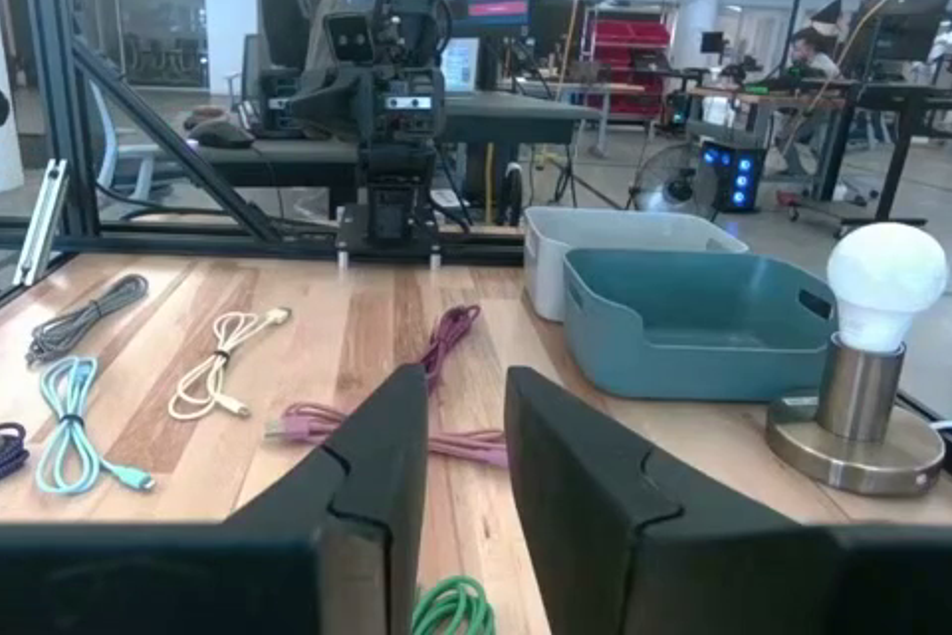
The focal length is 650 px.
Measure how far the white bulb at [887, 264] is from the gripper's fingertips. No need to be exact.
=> 37 centimetres
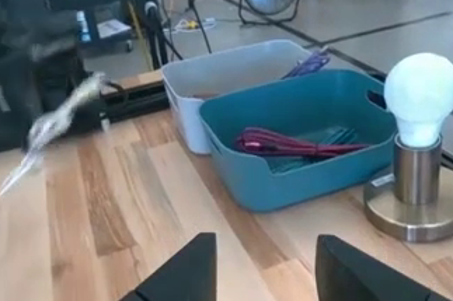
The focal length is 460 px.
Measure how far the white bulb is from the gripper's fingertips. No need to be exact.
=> 30 centimetres
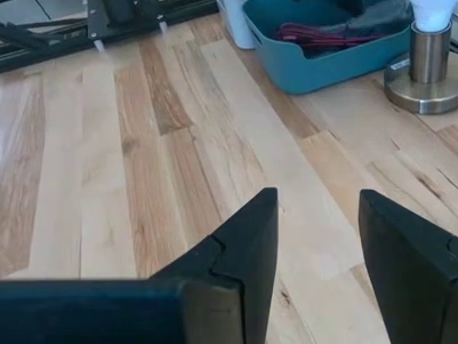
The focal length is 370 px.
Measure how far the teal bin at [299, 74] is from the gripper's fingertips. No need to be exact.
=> 32 centimetres
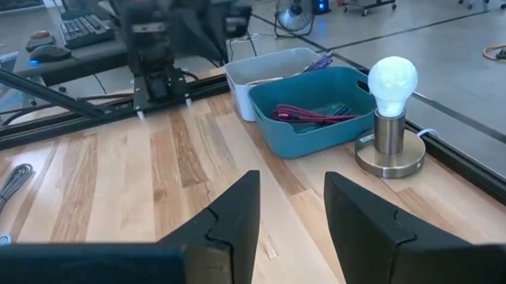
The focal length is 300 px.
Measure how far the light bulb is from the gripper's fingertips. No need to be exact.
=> 30 centimetres
